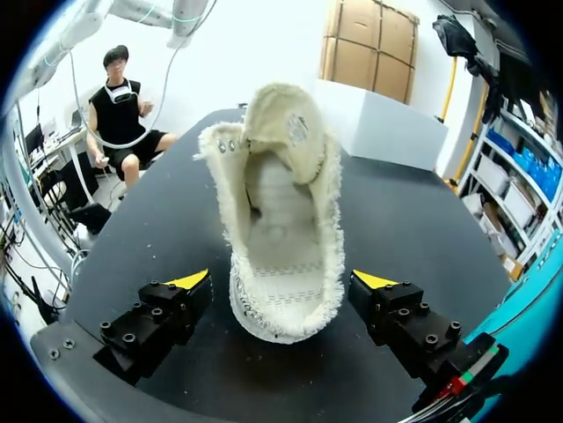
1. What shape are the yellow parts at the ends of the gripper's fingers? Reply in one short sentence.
They look roughly triangular.
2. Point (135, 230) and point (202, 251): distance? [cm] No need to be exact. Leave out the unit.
9
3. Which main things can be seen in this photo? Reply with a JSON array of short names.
["shoe", "table", "gripper fingers", "seated person", "cardboard box", "shelves", "cables"]
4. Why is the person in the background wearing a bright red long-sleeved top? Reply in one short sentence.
The person is actually wearing a black sleeveless top.
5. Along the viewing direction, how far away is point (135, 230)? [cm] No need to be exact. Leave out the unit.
16
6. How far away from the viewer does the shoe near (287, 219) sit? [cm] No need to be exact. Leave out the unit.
18
